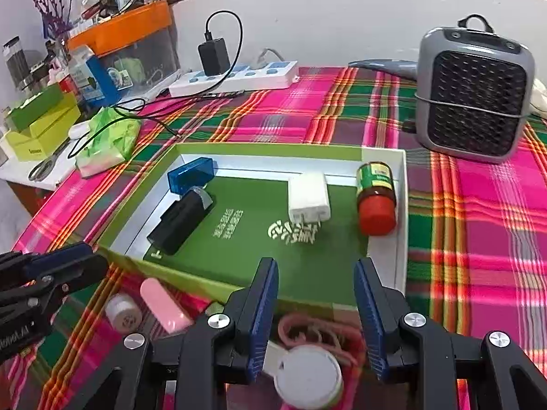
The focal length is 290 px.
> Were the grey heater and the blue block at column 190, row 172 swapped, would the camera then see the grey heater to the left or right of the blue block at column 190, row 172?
Left.
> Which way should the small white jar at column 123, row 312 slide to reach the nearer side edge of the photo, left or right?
Left.
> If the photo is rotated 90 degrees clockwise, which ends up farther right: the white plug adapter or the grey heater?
The grey heater.
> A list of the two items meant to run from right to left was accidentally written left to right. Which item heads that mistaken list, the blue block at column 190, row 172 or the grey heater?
The blue block.
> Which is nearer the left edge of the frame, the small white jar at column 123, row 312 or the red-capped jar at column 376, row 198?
The small white jar.
